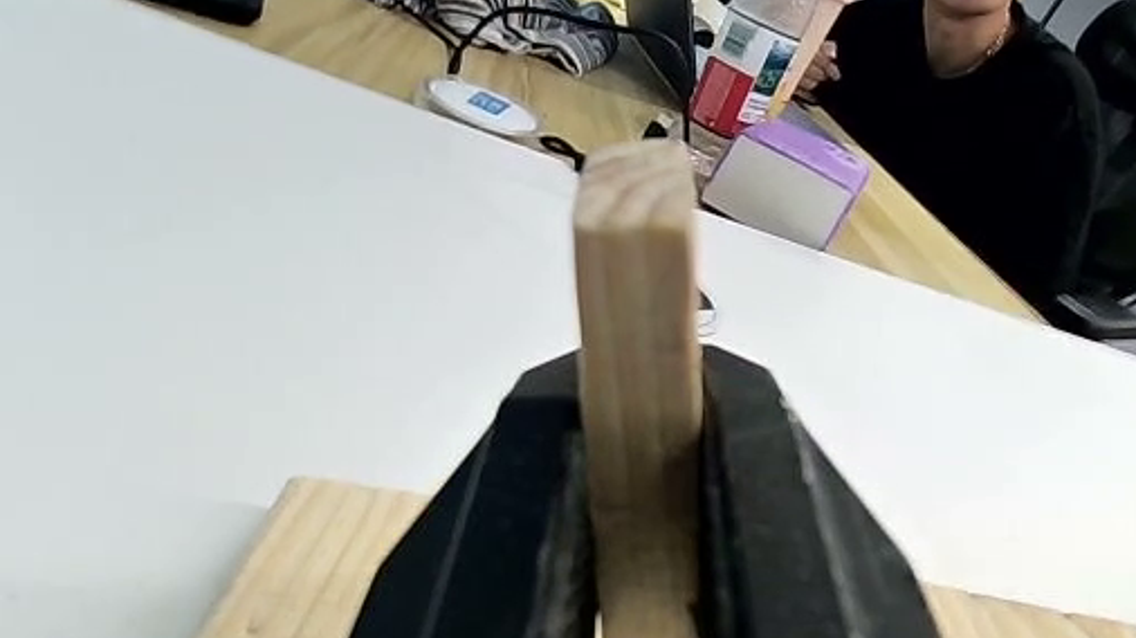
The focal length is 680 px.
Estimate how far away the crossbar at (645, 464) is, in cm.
6.6
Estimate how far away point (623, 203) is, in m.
0.062
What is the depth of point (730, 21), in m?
0.582
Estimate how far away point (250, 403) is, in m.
0.188
